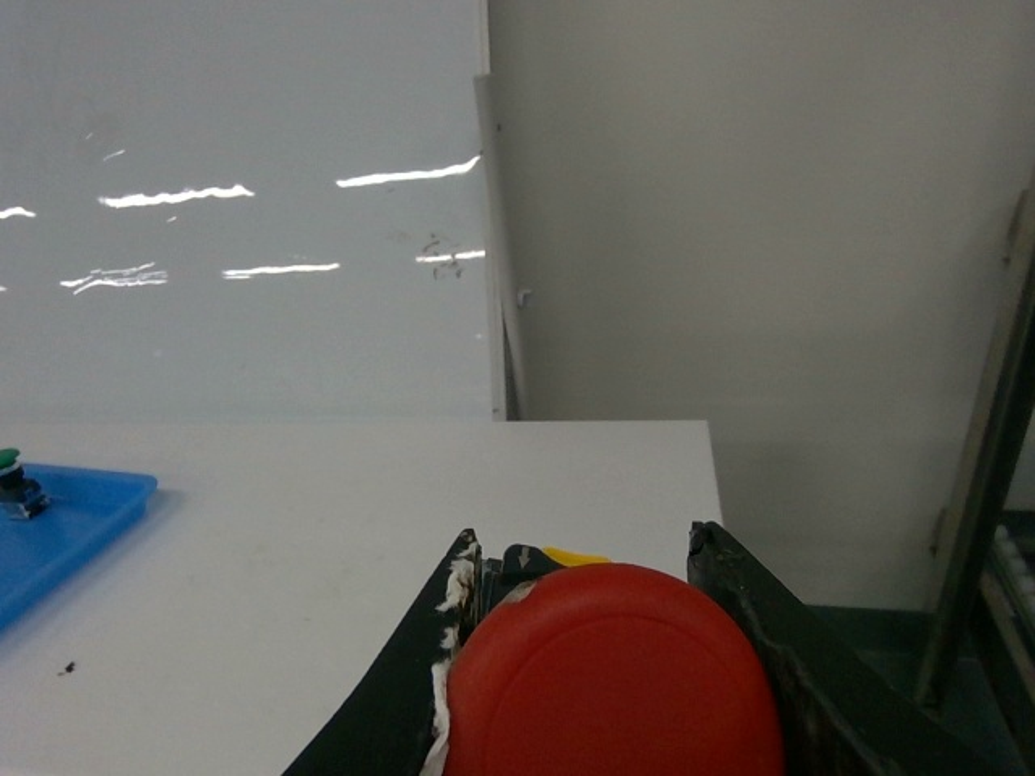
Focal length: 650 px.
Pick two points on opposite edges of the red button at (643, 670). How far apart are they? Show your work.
Actual span ≈ 3.5 cm
Endpoints: (452, 670), (762, 670)
Apparent span = 762 − 452 = 310 px
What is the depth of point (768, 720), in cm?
7.2
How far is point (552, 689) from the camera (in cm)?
6.5
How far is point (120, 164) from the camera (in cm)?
85.9
